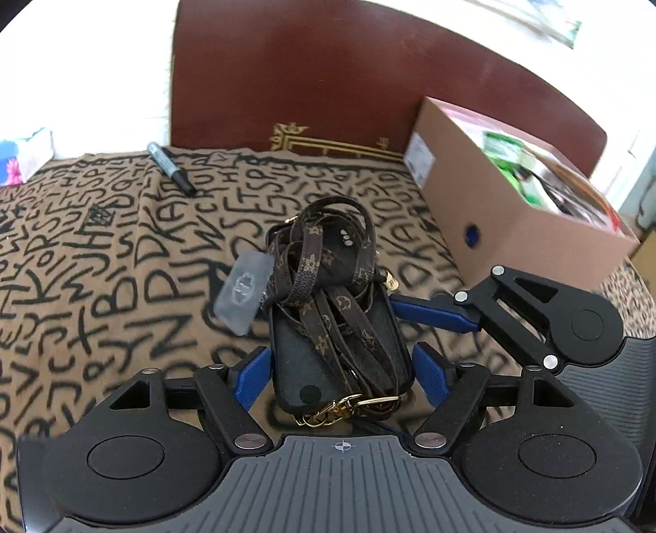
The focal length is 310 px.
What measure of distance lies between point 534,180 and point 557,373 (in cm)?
29.5

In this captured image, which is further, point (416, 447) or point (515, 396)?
point (515, 396)

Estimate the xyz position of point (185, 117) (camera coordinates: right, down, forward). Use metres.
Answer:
(-0.215, -0.226, 0.345)

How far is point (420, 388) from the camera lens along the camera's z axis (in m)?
0.205

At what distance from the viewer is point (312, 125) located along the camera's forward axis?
0.395 m

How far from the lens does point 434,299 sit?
173 millimetres

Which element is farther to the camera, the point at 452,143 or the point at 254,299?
the point at 452,143

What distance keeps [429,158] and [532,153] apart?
0.586 feet

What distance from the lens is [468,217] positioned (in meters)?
0.296

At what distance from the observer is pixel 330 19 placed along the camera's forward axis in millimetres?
284

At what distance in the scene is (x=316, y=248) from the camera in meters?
0.165

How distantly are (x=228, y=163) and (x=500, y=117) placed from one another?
16.88 inches

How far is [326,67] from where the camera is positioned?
334 mm

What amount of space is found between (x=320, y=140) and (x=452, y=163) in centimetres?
19.5

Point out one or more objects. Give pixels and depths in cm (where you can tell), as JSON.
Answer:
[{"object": "black phone case", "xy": [295, 363], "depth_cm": 14.8}, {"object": "clear plastic tag", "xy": [245, 293]}, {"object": "gold clasp", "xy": [334, 410], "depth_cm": 13.3}, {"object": "counter", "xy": [103, 254], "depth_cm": 21.5}, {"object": "open cardboard box", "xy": [513, 217], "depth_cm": 23.2}, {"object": "brown monogram strap", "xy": [328, 287], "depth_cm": 16.4}]

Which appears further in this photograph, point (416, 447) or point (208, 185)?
point (208, 185)

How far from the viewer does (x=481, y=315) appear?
15.2cm

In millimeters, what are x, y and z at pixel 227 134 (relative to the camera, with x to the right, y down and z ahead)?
(-158, -205, 380)
